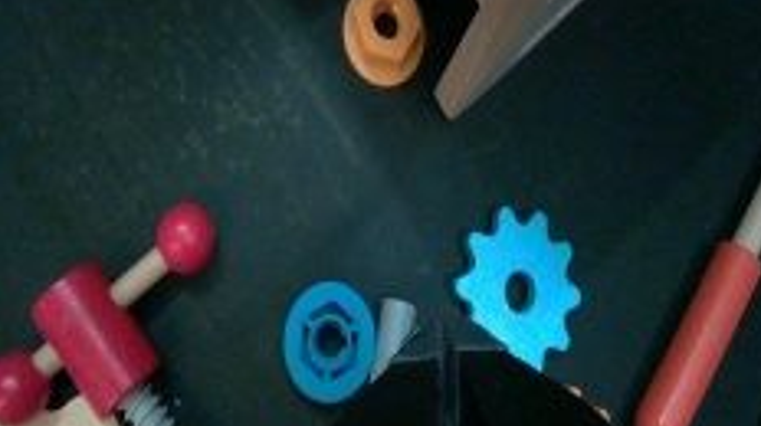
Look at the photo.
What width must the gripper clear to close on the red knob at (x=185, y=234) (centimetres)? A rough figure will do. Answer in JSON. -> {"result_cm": 2}
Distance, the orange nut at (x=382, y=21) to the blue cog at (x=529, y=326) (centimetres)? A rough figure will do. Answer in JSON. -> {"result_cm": 11}
